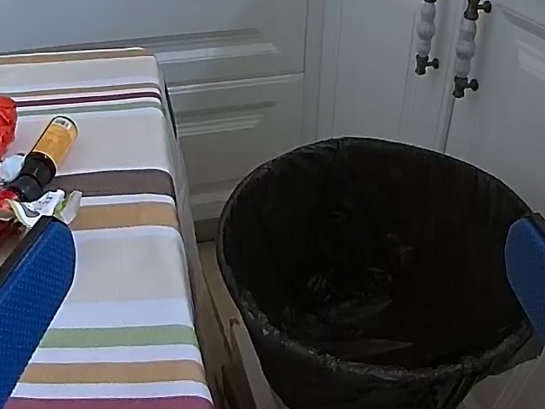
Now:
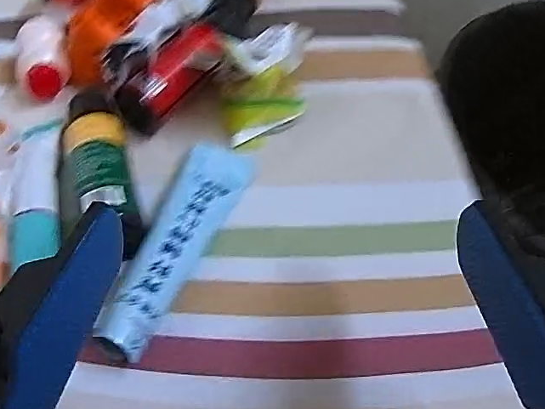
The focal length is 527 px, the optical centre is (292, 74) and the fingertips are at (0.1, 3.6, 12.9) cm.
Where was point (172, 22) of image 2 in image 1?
out of view
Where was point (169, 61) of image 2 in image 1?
out of view
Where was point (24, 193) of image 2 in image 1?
out of view
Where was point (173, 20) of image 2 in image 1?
out of view
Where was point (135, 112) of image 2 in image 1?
out of view
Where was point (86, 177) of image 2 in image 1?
out of view
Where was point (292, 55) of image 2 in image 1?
[66, 212]
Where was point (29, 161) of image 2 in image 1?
out of view
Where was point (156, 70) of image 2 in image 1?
out of view
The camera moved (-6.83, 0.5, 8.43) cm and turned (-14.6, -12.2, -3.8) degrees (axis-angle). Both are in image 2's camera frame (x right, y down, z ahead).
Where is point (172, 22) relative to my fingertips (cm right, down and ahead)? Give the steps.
Same point in image 1: out of view, so can't triangulate
Depth ~ 21.9 cm
Right of the camera = (x - centre x) * depth / focal length = (172 - 292) * 21.9 / 527 = -5.0 cm
Down from the camera = (y - centre y) * depth / focal length = (22 - 74) * 21.9 / 527 = -2.2 cm
Offset = (right, down, depth) - fingertips = (-5.0, -2.2, 21.9) - (0.1, 3.6, 12.9) = (-5.1, -5.8, 9.0) cm
Is that point where the fingertips would close? no
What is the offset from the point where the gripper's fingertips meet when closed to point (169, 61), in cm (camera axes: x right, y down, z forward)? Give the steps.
Same point in image 1: out of view, so can't triangulate
Depth ~ 20.4 cm
Right of the camera = (x - centre x) * depth / focal length = (169 - 292) * 20.4 / 527 = -4.8 cm
Down from the camera = (y - centre y) * depth / focal length = (61 - 74) * 20.4 / 527 = -0.5 cm
Offset = (right, down, depth) - fingertips = (-4.8, -0.5, 20.4) - (0.1, 3.6, 12.9) = (-4.9, -4.1, 7.5) cm
Is that point where the fingertips would close? no
